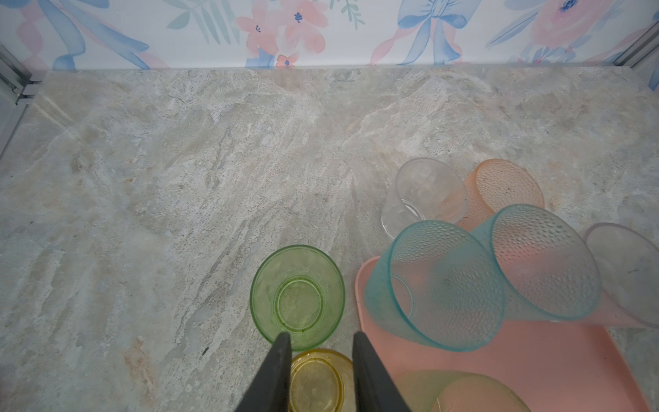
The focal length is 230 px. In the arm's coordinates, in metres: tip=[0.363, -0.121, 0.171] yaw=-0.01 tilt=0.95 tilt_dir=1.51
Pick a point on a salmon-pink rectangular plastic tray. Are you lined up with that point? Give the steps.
Salmon-pink rectangular plastic tray: pixel (561, 365)
Spot straight below the gripper: (314, 343)
Error right in the picture ≈ 0.266 m
Error up in the picture ≈ -0.022 m
Picture right, in the arm's axes = (cos(yaw), sin(yaw)) = (cos(-0.01), sin(-0.01)) = (1.000, -0.010)
Picture up, in the arm's axes = (-sin(yaw), cos(yaw)) = (0.010, 1.000)
Move = error right × picture right + error up × picture up = 0.266 × (1.000, -0.010) + (-0.022) × (0.010, 1.000) = (0.266, -0.025) m
New position = tip + move = (0.363, -0.121) + (0.266, -0.025) = (0.629, -0.146) m
Length of the move = √(0.266² + (-0.025)²) = 0.267 m
Lined up (within 0.02 m)? 0.267 ≥ 0.02, so no
